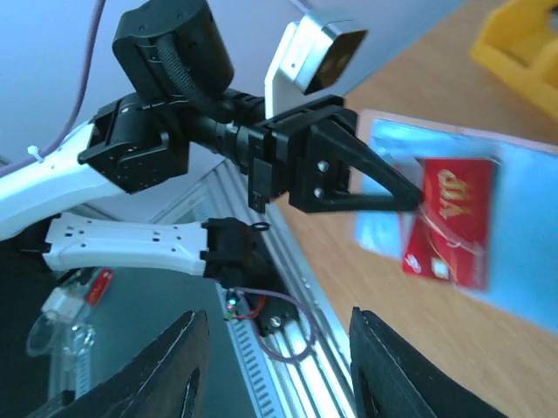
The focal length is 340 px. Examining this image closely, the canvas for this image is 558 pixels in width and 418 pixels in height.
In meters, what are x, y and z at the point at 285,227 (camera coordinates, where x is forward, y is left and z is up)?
(0.614, -0.016, -0.038)

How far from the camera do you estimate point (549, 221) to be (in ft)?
0.55

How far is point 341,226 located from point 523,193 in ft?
1.27

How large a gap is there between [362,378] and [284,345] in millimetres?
454

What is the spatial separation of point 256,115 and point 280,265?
37.1 cm

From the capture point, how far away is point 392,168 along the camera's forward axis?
0.21m

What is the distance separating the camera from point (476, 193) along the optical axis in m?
0.18

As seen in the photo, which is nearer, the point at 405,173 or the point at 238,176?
the point at 405,173

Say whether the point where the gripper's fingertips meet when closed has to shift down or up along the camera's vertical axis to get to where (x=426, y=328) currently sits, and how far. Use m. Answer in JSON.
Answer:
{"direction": "down", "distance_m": 0.119}

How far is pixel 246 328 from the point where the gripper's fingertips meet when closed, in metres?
0.49

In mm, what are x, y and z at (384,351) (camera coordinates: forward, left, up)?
(67, -21, -29)

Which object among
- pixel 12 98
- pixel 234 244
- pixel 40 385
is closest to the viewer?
pixel 234 244

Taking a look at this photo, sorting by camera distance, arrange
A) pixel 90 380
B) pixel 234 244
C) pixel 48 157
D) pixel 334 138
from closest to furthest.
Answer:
pixel 334 138 < pixel 48 157 < pixel 234 244 < pixel 90 380

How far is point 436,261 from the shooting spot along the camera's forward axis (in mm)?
211

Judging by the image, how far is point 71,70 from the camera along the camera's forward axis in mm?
548

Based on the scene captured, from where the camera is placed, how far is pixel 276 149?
213 millimetres

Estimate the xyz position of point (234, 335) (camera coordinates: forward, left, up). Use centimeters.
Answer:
(55.8, 6.8, -21.1)

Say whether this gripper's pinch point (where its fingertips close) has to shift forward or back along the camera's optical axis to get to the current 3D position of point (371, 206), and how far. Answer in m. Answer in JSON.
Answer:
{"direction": "forward", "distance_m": 0.123}

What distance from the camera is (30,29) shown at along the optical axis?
1.615 ft

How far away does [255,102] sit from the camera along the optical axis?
261mm

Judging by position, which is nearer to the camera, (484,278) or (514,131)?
(484,278)

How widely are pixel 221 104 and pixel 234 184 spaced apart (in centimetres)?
48.5

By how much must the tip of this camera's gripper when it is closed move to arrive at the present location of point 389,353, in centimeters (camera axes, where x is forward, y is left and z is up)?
(-3.0, -2.1, 0.5)

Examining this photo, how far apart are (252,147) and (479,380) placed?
14.49 inches

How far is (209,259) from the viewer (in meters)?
0.46

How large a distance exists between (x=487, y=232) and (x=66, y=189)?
338mm

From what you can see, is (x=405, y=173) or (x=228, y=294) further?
(x=228, y=294)
